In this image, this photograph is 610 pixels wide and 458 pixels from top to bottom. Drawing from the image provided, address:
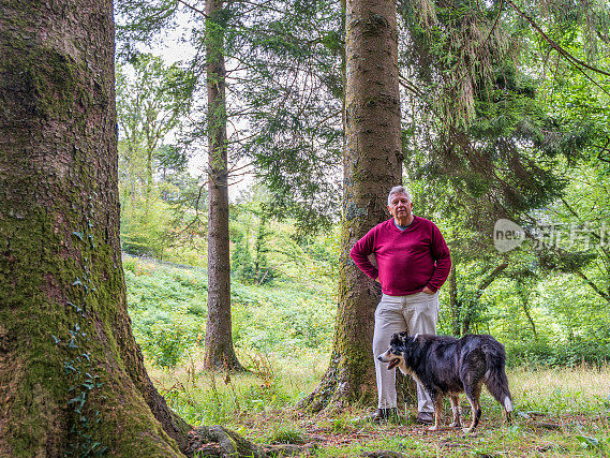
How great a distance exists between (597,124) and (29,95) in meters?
14.5

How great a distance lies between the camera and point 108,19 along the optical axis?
3.07 m

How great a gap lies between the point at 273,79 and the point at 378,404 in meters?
6.68

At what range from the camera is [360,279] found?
5180mm

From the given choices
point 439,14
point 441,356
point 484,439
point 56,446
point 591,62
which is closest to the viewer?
point 56,446

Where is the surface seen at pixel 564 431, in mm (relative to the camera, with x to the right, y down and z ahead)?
(2053, 1604, 3902)

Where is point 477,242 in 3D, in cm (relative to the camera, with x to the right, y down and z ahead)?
(384, 31, 1102)

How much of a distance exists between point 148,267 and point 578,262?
59.8ft

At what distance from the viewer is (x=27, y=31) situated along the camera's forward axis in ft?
8.50

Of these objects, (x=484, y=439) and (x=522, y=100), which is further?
(x=522, y=100)

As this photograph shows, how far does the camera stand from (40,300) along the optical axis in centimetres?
237

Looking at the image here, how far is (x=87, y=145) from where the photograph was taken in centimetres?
276

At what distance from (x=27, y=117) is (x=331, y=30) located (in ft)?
23.7

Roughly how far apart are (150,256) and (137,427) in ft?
80.8

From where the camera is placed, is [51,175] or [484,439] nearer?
[51,175]

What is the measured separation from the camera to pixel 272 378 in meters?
7.17

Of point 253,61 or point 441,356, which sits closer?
point 441,356

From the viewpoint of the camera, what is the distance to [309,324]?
71.5 feet

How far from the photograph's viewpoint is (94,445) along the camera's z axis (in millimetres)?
2242

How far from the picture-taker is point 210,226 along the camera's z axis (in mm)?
10819

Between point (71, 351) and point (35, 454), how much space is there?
46cm

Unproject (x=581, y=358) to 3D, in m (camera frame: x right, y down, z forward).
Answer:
(7.91, 3.71, 14.14)

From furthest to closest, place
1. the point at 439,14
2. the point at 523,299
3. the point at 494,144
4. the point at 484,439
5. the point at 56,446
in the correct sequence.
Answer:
the point at 523,299, the point at 494,144, the point at 439,14, the point at 484,439, the point at 56,446
